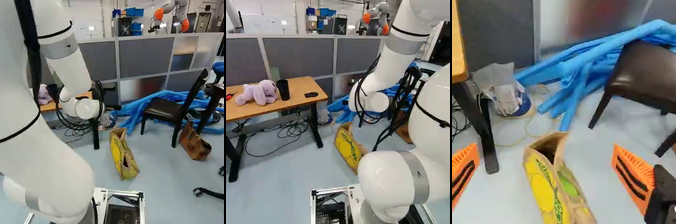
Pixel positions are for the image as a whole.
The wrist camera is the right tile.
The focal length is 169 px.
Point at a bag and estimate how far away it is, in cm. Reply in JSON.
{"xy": [560, 198], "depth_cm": 64.7}
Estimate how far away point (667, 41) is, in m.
1.312
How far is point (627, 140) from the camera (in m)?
1.082
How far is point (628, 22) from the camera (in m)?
1.274
